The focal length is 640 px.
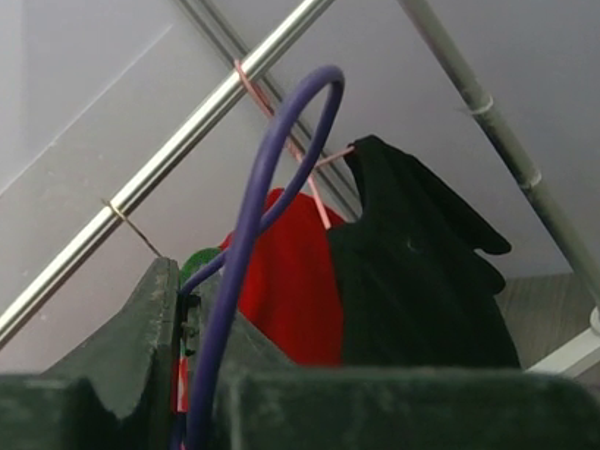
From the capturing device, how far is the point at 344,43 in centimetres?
83.3

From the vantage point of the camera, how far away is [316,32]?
0.836 metres

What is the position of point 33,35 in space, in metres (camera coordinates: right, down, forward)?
(-0.305, -0.217, 0.679)

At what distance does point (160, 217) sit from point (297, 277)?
25.8 cm

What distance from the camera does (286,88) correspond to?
922mm

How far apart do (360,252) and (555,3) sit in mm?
414

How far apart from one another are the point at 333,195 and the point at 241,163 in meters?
0.181

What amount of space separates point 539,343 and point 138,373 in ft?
2.792

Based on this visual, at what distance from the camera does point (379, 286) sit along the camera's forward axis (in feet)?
1.456

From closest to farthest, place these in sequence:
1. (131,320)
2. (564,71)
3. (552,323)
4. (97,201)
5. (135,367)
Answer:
(135,367) < (131,320) < (97,201) < (564,71) < (552,323)

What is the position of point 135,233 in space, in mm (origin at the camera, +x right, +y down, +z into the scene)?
(-196, 11, 737)

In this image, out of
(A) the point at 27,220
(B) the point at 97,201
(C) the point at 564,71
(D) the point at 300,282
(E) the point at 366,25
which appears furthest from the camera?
(E) the point at 366,25

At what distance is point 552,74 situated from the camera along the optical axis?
0.757 m

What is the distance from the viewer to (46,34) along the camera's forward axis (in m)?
0.692

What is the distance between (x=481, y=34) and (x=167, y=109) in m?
0.382

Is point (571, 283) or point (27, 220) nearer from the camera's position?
point (27, 220)

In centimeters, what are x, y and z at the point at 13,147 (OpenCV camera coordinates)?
(-30.9, -8.4, 64.5)

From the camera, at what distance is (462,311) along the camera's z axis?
0.712m

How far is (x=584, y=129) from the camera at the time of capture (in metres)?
0.791

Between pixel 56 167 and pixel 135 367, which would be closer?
pixel 135 367

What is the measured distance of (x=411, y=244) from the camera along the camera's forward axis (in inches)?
24.15

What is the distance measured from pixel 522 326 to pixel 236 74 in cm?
59.2

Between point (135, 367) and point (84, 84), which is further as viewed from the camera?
point (84, 84)
